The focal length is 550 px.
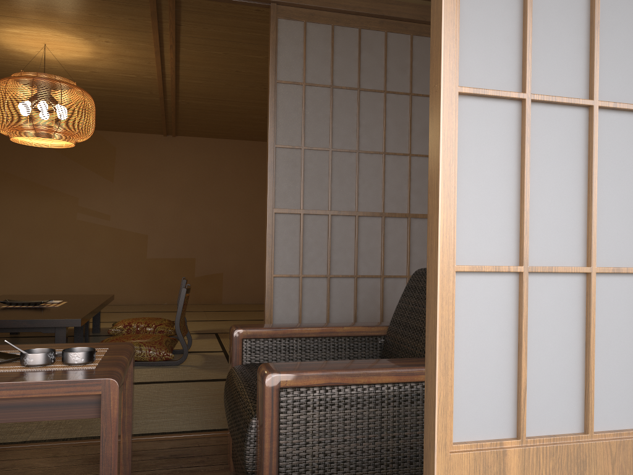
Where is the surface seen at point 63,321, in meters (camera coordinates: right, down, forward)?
(-1.62, 0.47, 3.51)

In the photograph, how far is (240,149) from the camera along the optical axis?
27.4 feet

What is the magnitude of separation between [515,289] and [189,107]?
448 centimetres

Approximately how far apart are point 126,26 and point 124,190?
4096 millimetres

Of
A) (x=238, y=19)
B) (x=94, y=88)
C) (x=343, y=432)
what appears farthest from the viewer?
(x=94, y=88)

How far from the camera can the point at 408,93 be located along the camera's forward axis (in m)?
2.66

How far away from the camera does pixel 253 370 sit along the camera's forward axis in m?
1.86

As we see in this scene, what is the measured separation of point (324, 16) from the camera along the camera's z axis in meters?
2.55

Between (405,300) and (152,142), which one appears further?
(152,142)

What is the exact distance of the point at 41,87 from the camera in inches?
177

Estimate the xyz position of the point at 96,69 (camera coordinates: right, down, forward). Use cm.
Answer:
(-208, -169, 518)

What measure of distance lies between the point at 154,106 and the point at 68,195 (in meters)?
2.24

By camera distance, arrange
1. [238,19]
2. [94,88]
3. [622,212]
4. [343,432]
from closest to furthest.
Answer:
[343,432], [622,212], [238,19], [94,88]

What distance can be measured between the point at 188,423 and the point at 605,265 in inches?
101

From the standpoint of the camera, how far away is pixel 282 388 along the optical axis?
51.6 inches

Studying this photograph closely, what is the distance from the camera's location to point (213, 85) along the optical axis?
5.60 meters

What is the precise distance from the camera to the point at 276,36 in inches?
98.2

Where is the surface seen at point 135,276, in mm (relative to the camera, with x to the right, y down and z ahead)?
(-2633, 403, 7981)

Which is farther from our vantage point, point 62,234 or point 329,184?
point 62,234

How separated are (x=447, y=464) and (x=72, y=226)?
785 centimetres

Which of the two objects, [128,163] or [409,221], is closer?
[409,221]

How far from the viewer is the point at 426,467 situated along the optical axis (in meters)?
0.88

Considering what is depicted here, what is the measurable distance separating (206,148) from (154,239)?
5.14 ft
